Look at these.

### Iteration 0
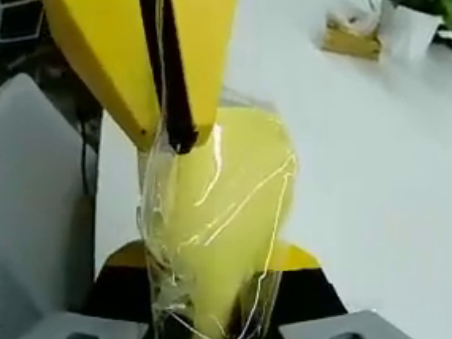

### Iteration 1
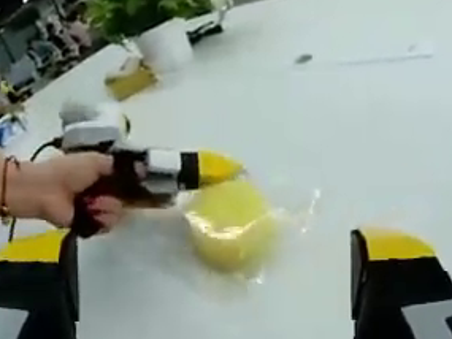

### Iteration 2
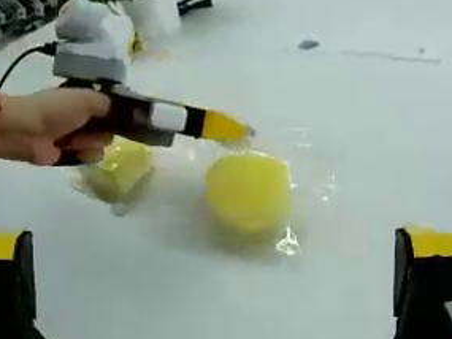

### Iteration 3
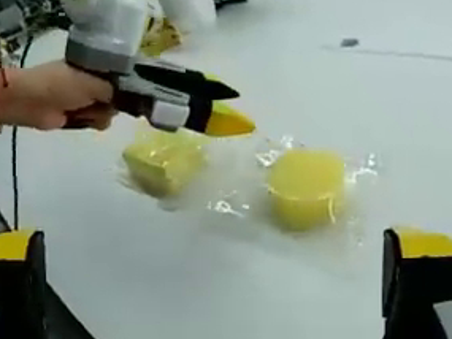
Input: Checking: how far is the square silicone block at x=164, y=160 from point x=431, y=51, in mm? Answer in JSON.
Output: {"answer_mm": 468}
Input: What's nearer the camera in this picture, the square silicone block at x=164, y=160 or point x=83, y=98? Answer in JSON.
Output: {"answer": "point x=83, y=98"}
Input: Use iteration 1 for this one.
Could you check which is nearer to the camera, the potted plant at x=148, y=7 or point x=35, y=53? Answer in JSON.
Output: {"answer": "potted plant at x=148, y=7"}
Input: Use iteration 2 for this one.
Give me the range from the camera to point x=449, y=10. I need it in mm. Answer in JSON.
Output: {"answer_mm": 565}
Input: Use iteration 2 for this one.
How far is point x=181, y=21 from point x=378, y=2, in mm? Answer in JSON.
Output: {"answer_mm": 566}
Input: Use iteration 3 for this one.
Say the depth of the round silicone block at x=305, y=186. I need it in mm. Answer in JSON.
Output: {"answer_mm": 303}
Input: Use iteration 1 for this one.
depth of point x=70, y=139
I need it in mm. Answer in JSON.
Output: {"answer_mm": 314}
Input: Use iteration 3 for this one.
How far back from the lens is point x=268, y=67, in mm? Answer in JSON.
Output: {"answer_mm": 576}
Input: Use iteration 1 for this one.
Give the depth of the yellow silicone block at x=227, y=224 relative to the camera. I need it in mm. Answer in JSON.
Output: {"answer_mm": 301}
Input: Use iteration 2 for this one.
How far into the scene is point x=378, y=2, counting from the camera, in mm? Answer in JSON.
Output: {"answer_mm": 684}
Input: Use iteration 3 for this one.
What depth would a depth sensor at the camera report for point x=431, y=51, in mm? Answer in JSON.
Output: {"answer_mm": 468}
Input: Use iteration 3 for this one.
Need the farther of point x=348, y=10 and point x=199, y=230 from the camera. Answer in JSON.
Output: {"answer": "point x=348, y=10"}
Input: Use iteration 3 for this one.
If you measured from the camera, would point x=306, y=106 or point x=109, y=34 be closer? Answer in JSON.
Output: {"answer": "point x=109, y=34"}
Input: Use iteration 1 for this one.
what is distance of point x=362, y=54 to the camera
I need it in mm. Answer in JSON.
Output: {"answer_mm": 516}
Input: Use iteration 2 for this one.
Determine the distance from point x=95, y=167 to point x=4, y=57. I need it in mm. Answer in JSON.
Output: {"answer_mm": 1328}
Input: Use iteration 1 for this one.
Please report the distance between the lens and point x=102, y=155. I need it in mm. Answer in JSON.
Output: {"answer_mm": 309}
